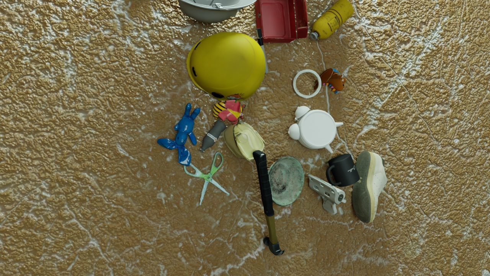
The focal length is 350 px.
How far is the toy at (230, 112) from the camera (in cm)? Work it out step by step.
Edges: (212, 107), (244, 107)
Real size ≈ 9.7 cm
Size in the image = 244 - 212 = 32 px
Distance from the camera = focal length × real size / size in the image = 350 × 9.7 / 32 = 106.1 cm
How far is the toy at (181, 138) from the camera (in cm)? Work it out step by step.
Edges: (199, 108), (166, 148)
Real size ≈ 15.2 cm
Size in the image = √((199 - 166)² + (148 - 108)²) = 52 px
Distance from the camera = focal length × real size / size in the image = 350 × 15.2 / 52 = 102.3 cm
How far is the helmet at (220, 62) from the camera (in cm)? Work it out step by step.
Edges: (186, 65), (265, 65)
Real size ≈ 23.2 cm
Size in the image = 265 - 186 = 79 px
Distance from the camera = focal length × real size / size in the image = 350 × 23.2 / 79 = 102.8 cm
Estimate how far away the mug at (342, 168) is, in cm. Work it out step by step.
Edges: (335, 156), (347, 186)
Real size ≈ 10.4 cm
Size in the image = √((347 - 335)² + (186 - 156)²) = 32 px
Distance from the camera = focal length × real size / size in the image = 350 × 10.4 / 32 = 113.8 cm
